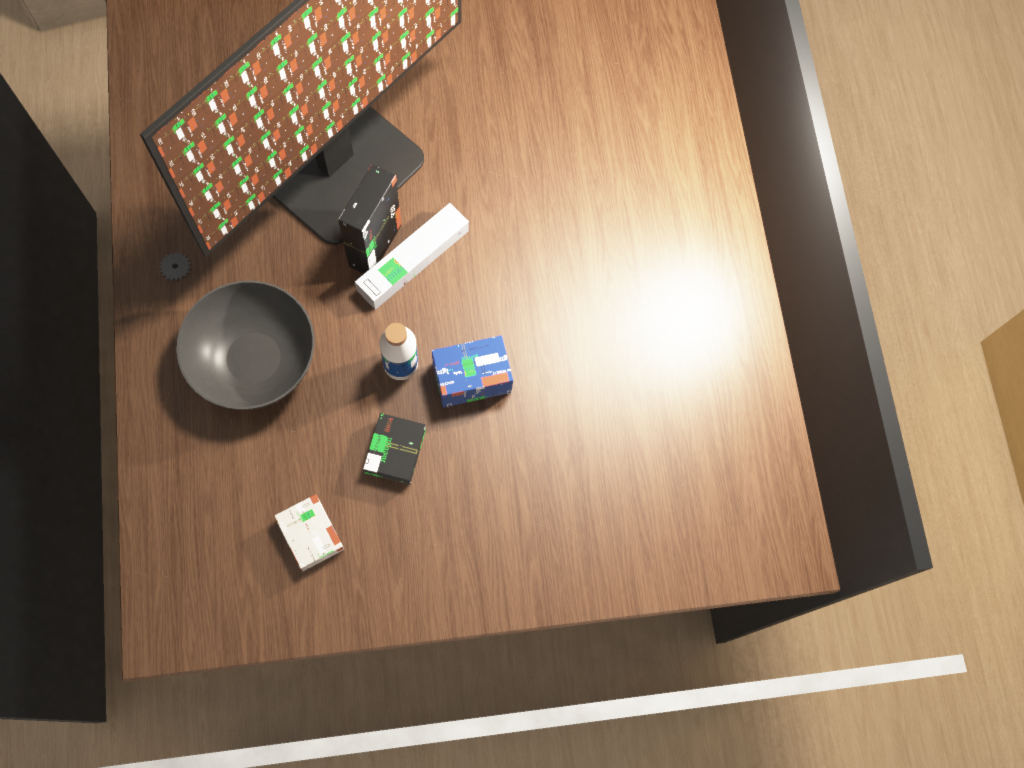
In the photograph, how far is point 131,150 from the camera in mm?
1781

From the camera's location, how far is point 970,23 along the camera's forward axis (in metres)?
2.914

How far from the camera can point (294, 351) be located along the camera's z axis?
168.0 cm

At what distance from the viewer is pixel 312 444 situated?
5.418 feet

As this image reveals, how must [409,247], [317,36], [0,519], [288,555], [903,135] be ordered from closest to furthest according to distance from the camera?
[317,36], [288,555], [409,247], [0,519], [903,135]

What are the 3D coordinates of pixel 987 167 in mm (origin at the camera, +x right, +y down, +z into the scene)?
(1180, -537, 2788)

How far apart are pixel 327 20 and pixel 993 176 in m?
1.967

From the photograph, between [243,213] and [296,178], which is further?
[296,178]

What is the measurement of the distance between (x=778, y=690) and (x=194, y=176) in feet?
3.112

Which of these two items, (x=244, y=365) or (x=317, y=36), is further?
(x=244, y=365)

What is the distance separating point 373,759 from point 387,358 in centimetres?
107.2

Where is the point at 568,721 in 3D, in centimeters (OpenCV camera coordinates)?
(6.3, 37.8, 125.9)

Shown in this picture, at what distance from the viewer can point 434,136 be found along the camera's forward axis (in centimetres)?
181.4

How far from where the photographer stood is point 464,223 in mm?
1730

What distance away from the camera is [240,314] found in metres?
1.689

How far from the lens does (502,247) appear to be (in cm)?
176.1

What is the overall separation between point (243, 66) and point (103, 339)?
1372 millimetres

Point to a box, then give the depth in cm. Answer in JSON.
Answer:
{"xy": [412, 256], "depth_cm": 170.9}
